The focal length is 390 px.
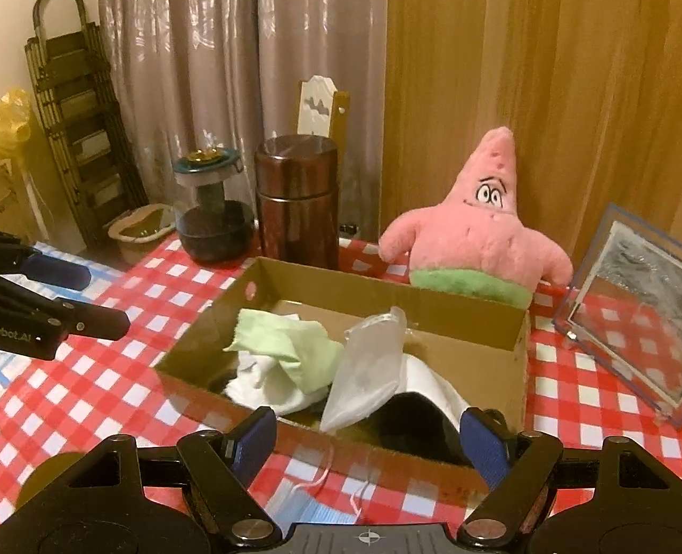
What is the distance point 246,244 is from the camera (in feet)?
1.989

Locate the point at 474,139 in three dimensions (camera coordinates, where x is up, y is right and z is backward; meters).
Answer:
(0.187, 0.174, -0.490)

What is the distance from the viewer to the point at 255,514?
0.058m

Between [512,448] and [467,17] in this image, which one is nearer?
[512,448]

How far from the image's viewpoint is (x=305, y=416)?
37.2cm

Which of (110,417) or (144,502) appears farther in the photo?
(110,417)

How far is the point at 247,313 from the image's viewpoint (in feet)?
1.243

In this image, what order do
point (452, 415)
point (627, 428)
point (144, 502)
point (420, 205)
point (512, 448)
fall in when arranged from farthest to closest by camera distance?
1. point (420, 205)
2. point (627, 428)
3. point (452, 415)
4. point (512, 448)
5. point (144, 502)

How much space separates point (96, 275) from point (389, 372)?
112.1 centimetres

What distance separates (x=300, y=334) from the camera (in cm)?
37.2

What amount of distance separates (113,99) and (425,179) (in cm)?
209.8

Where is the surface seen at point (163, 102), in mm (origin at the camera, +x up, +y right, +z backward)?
(869, -875, -1684)

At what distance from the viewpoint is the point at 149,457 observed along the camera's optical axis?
78 mm

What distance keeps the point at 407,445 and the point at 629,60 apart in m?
0.510

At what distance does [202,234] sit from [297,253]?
157mm

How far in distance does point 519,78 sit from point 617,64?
0.134 m

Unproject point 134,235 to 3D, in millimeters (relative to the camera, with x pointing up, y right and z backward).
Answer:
(233, -1062, -1855)

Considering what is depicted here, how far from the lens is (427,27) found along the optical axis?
0.431 m

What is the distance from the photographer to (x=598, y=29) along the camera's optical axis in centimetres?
33.6

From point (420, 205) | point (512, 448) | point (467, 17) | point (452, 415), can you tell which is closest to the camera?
point (512, 448)

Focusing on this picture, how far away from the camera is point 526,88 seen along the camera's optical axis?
0.424 m

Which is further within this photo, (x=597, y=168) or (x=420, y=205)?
(x=420, y=205)

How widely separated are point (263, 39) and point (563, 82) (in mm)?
1310
